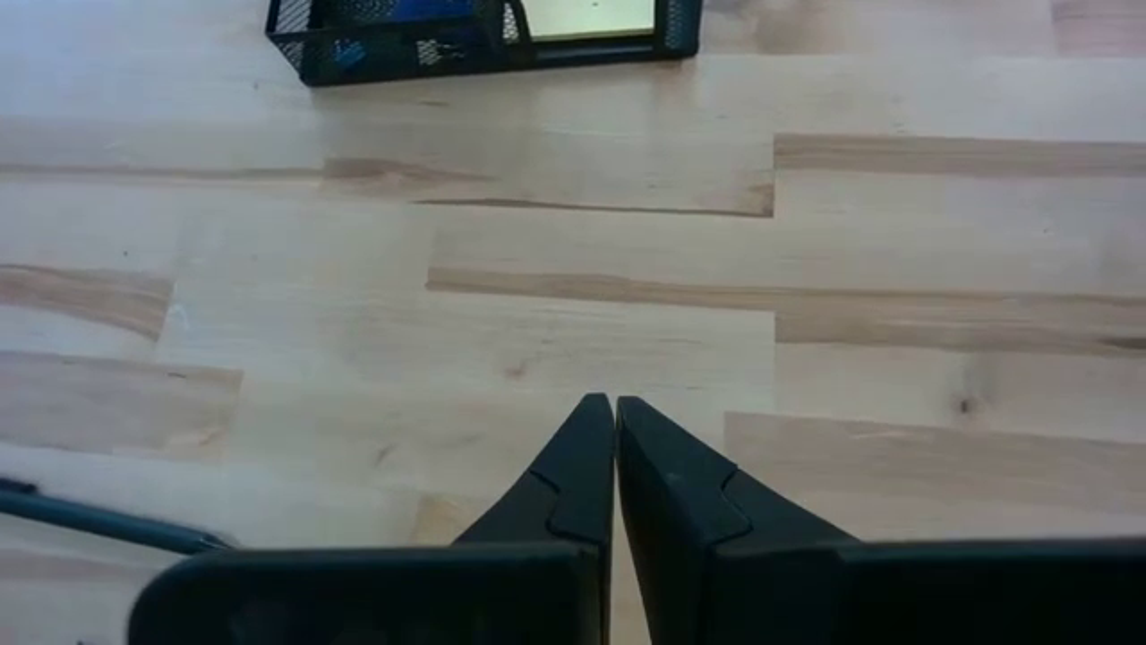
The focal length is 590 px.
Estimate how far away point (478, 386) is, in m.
0.257
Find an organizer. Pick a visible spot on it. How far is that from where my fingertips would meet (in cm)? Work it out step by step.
Where the fingertips would meet: at (626, 424), depth ≈ 10.9 cm
Organizer: at (351, 42), depth ≈ 29.3 cm
Forward = object depth - fingertip depth = 29.3 - 10.9 = 18.4 cm
Right of the fingertips ≈ -12.0 cm
Down from the fingertips ≈ -16.1 cm
Straight-line distance = √(forward² + right² + down²) = √(18.4² + (-12.0)² + (-16.1)²) = 27.2 cm
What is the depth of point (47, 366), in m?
0.282
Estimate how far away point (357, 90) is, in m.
0.308
